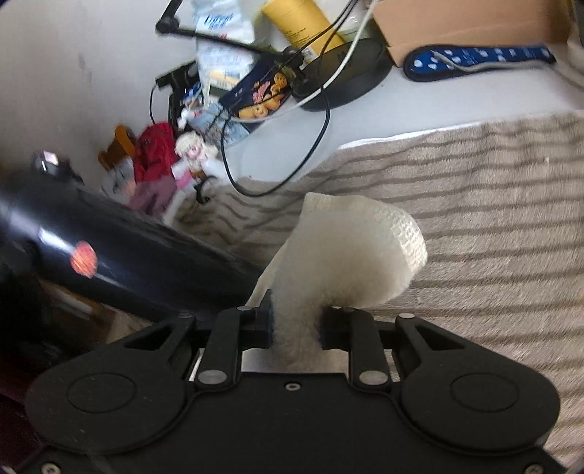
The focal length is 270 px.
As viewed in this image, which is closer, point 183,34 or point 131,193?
point 183,34

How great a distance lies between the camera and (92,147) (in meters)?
0.939

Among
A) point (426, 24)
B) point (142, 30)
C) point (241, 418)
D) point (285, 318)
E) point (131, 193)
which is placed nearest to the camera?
point (241, 418)

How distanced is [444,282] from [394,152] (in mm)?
119

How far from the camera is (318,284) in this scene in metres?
0.102

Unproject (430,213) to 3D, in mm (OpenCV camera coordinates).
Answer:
(94, -17, 170)

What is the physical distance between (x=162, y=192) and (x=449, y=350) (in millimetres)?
619

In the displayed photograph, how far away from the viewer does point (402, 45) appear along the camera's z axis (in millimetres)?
248

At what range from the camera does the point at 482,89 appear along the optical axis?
0.188 m

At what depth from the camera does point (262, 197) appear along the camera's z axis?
290mm

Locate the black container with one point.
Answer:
(138, 255)

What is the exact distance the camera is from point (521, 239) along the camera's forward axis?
0.121 metres

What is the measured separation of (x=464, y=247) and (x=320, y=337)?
11.1 cm

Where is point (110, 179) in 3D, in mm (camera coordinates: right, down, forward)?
(-715, -226, 869)

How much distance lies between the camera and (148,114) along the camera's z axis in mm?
703

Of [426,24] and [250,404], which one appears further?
[426,24]

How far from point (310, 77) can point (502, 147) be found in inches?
10.89

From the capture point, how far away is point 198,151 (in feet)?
1.192
